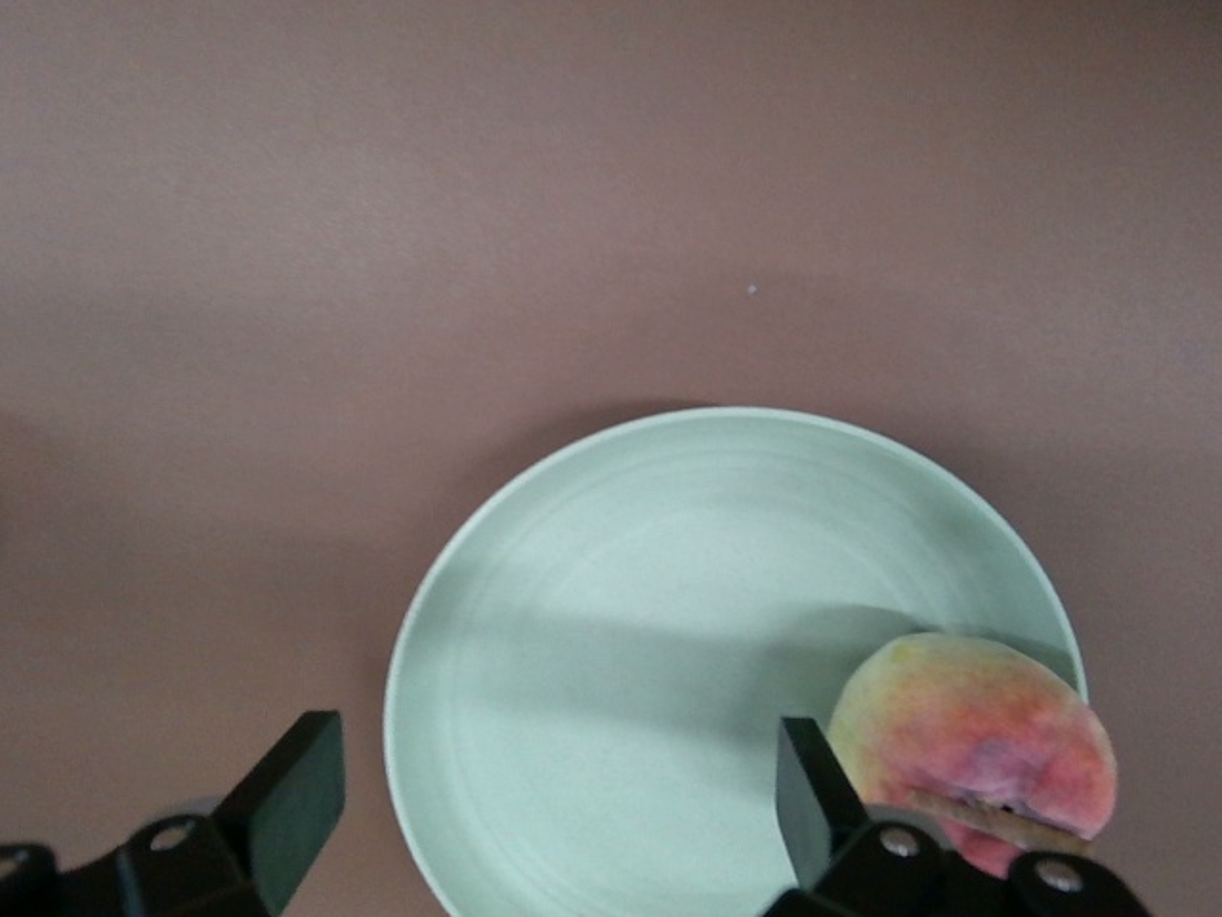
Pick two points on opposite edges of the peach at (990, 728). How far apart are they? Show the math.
Actual size ≈ 5.3 cm
Edge pixels: (936, 823), (1031, 659)
Apparent size = √((1031 - 936)² + (823 - 659)²) = 190 px
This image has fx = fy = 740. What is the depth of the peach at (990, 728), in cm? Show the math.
Depth = focal length × actual size / apparent size = 740 × 5.3 / 190 = 20.6 cm
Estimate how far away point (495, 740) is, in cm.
26.3
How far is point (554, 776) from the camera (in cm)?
26.7
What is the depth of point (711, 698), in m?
0.259
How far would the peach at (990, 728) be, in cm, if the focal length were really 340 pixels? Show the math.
Depth = focal length × actual size / apparent size = 340 × 5.3 / 190 = 9.5 cm
